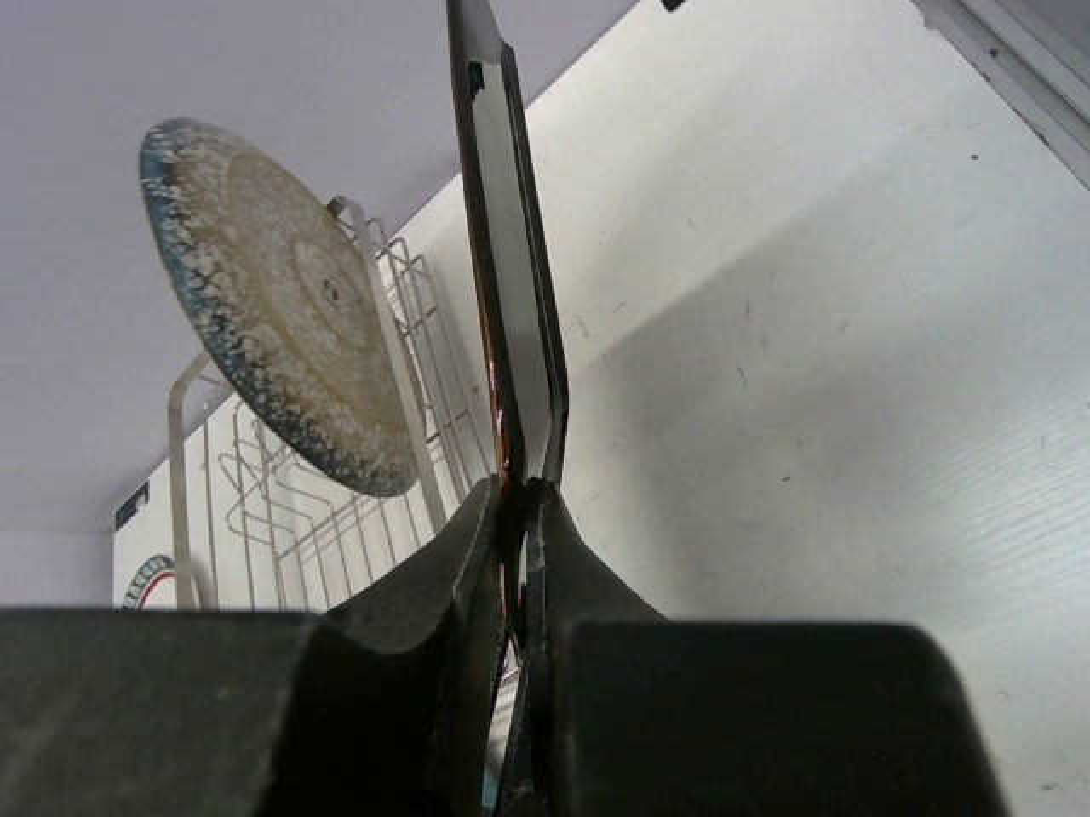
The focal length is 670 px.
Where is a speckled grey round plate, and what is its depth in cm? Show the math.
Pixel: (266, 273)
Edge pixels: (164, 123), (408, 489)
Apparent span = sqrt((408 - 164)^2 + (489 - 123)^2) = 440 px
Real span ≈ 25.6 cm
Depth = focal length * real span / apparent span = 670 * 25.6 / 440 = 39.0 cm
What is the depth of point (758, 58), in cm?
44.8
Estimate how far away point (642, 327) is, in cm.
46.2
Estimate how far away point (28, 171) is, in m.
0.520
